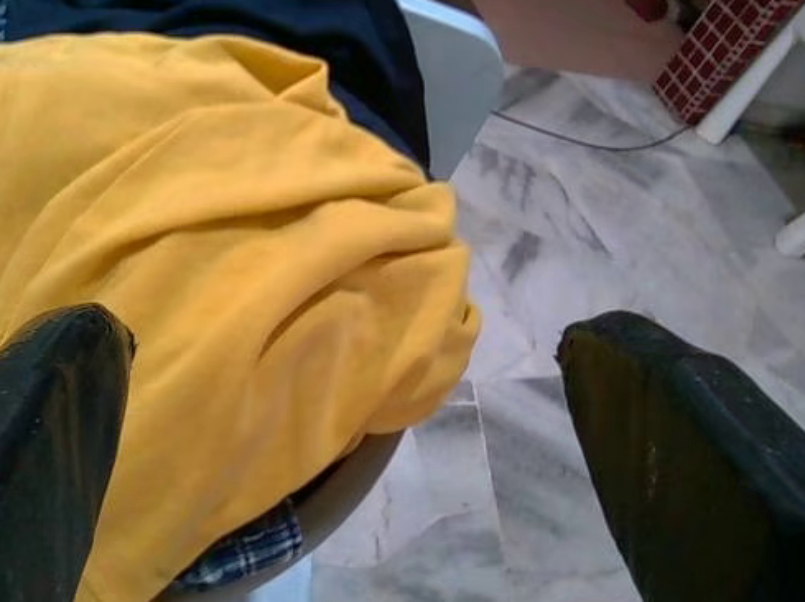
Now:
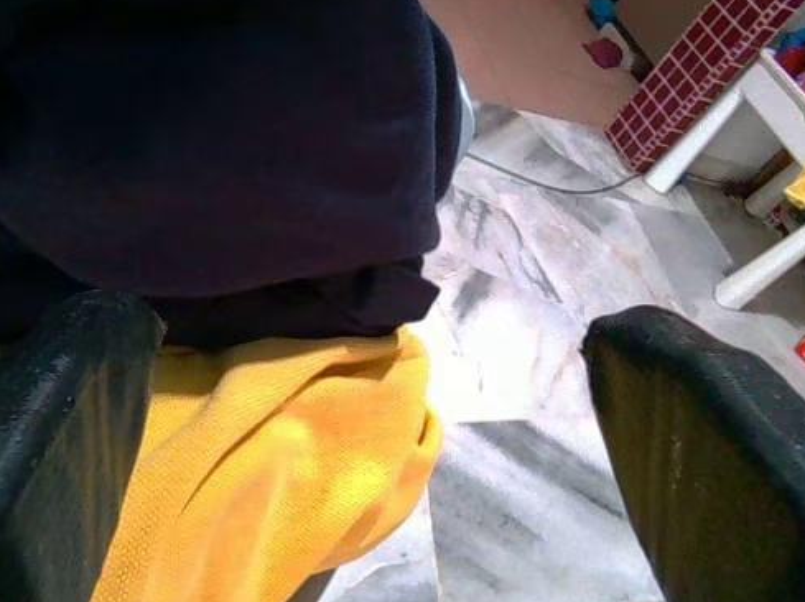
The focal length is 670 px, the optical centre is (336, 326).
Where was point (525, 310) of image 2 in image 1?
[575, 268]
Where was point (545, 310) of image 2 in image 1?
[596, 267]
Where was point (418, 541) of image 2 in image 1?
[479, 492]
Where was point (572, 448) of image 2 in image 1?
hidden
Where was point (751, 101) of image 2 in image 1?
out of view
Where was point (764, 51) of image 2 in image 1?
out of view
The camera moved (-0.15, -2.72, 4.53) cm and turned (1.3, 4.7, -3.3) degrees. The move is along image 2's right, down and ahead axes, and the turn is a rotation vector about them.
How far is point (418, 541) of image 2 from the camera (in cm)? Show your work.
Match in image 1: (479, 492)
Lens distortion: small
With the camera's turn undone = (479, 492) rotated by (-1.3, -4.7, 3.3) degrees = (413, 512)
Parallax in y = 512 - 541 = -29 px
Pixels from centre = 512 - 326 = 186 px
Depth = (focal length * move down - pixels from centre * move ahead) / parallax = (670 * (-2.72) - 186 * 4.53) / (-29) = (-1822.4 - 842.58) / (-29) = -2664.98 / (-29) = 91.9 cm
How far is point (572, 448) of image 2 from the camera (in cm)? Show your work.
Match in image 1: hidden, so can't triangulate
Estimated depth ≈ 113.7 cm
